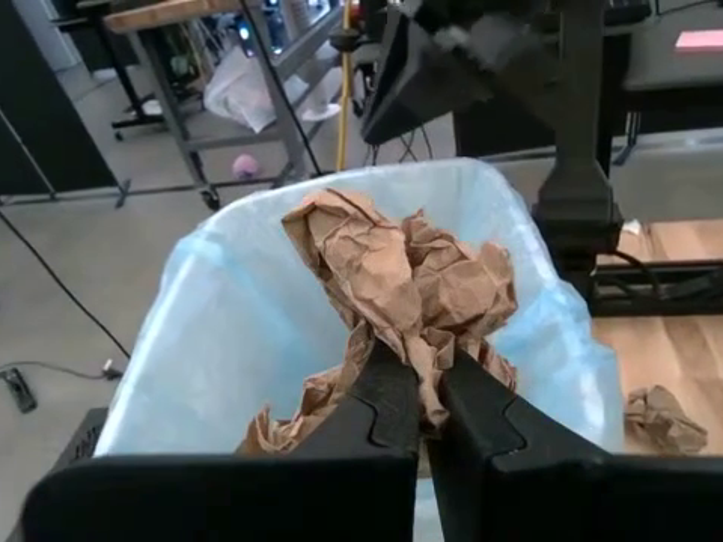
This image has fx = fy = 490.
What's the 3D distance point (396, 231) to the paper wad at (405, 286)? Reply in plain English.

Around 1.5 centimeters.

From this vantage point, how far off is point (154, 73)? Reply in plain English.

Roughly 231.2 centimeters from the viewpoint.

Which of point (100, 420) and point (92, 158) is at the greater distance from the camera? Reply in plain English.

My answer is point (92, 158).

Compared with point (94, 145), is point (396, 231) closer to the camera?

yes

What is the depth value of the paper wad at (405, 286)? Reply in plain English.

Roughly 10.0 centimeters from the viewpoint.

